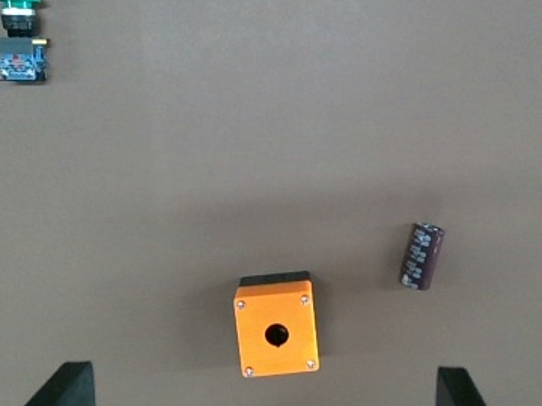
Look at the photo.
how far in front of the tool tip is the orange box at (276, 328), along the approach
[centimeters]

37.2 cm

